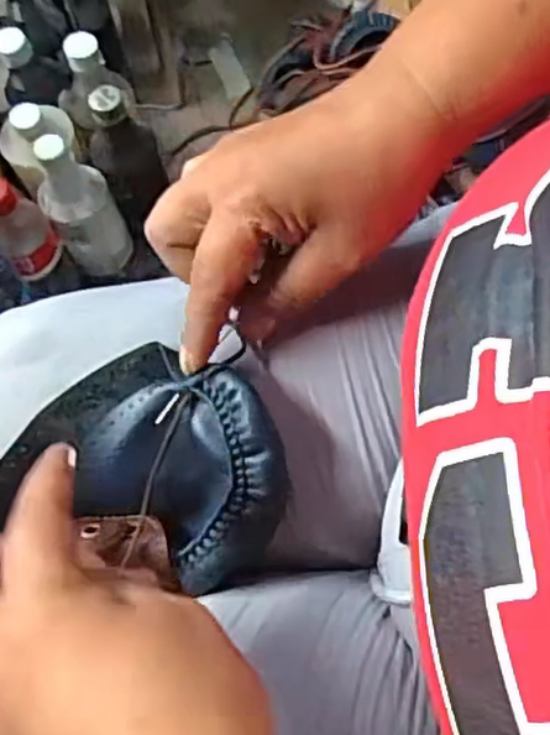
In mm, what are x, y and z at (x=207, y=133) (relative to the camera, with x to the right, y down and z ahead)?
(-80, -278, 927)

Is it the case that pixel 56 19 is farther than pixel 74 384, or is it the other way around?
pixel 56 19

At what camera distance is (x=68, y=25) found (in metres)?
0.859

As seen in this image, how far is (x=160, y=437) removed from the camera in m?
0.323

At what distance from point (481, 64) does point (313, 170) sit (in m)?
0.072

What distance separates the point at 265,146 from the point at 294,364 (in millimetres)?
93

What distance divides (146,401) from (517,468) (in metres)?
0.171

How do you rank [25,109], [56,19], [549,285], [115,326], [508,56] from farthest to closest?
[56,19]
[25,109]
[115,326]
[508,56]
[549,285]

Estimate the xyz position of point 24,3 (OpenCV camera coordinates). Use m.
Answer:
(-0.258, -0.374, 0.810)

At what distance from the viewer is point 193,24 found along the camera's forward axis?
3.159 feet

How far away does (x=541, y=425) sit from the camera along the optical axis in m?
0.195

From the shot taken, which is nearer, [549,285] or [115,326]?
[549,285]

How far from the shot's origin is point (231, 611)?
0.322m

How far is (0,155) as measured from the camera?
2.493 ft

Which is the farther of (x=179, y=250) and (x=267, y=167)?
(x=179, y=250)

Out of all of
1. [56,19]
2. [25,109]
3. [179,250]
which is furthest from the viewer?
[56,19]

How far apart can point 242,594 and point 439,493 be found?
0.445ft

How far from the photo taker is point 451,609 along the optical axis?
21.5 centimetres

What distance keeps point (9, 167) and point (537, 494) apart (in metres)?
0.694

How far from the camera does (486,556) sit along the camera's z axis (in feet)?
0.675

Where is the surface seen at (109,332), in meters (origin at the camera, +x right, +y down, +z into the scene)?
(-0.073, -0.015, 0.346)

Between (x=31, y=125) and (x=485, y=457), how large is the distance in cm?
67.3

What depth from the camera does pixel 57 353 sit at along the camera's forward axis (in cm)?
34.0
